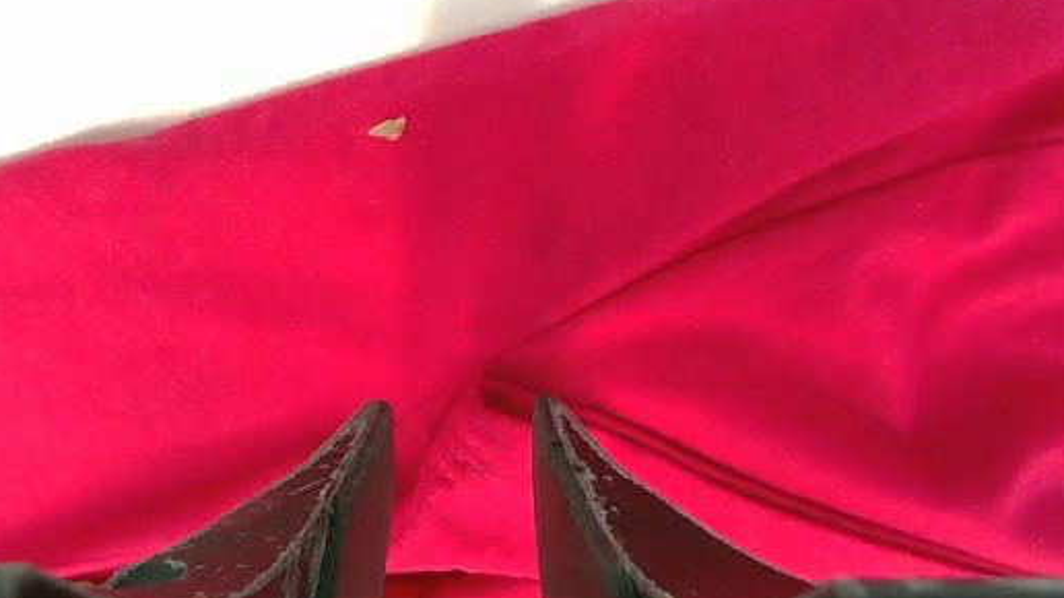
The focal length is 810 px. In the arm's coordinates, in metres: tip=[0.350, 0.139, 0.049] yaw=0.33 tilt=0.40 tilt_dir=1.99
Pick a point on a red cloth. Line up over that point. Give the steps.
Red cloth: pixel (803, 215)
Going straight down, the gripper lands at: (471, 337)
Gap right in the picture ≈ 0.064 m
Gap up in the picture ≈ 0.031 m
Picture right, in the arm's axes = (cos(yaw), sin(yaw)) = (cos(0.33), sin(0.33)) = (0.946, 0.324)
Picture up, in the arm's axes = (-sin(yaw), cos(yaw)) = (-0.324, 0.946)
Move = gap right · picture right + gap up · picture up = 0.064 · (0.946, 0.324) + 0.031 · (-0.324, 0.946) = (0.051, 0.050) m
Target = tip + move = (0.350, 0.139) + (0.051, 0.050) = (0.401, 0.189) m
Length of the move = √(0.051² + 0.050²) = 0.071 m
Lined up already (within 0.02 m)? 0.071 ≥ 0.02, so no
